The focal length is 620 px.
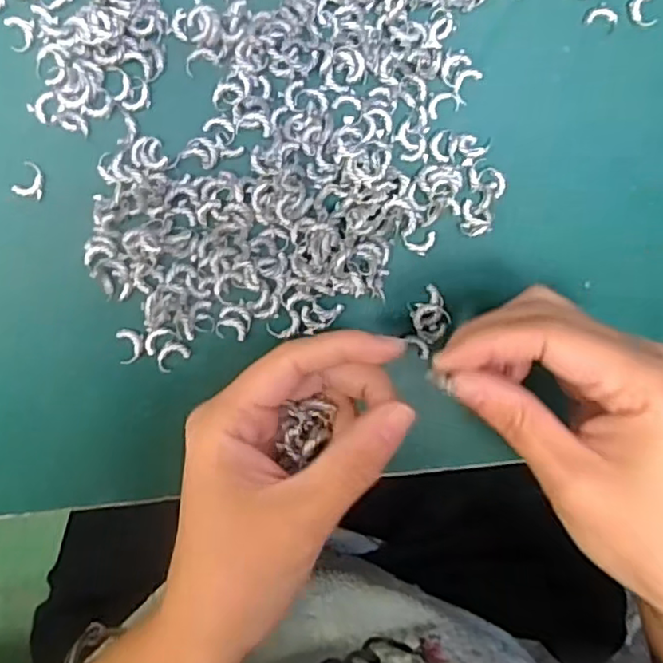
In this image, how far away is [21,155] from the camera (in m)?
0.25

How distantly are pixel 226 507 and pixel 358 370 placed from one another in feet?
0.22

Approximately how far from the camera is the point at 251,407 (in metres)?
0.22

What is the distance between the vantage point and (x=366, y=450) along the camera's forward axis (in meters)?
0.22

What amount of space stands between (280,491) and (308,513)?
11 mm

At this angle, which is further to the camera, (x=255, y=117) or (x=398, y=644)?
(x=398, y=644)

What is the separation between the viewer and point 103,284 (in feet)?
0.87

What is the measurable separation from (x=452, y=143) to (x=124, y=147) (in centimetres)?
14.5

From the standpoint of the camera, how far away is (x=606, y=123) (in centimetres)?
28.9

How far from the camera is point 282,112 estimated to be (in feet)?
0.86

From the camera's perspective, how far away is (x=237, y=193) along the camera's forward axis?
0.859 feet

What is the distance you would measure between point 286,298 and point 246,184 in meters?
0.05

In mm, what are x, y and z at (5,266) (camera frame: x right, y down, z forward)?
(-145, -30, 261)

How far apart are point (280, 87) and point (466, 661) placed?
0.798ft

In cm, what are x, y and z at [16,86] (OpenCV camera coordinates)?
(-13.5, -10.5, 24.3)

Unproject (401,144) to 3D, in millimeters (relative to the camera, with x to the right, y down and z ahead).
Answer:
(29, -86, 273)

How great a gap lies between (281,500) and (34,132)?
0.594ft

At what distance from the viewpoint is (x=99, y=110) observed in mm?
250

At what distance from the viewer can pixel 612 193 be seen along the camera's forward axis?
296 millimetres
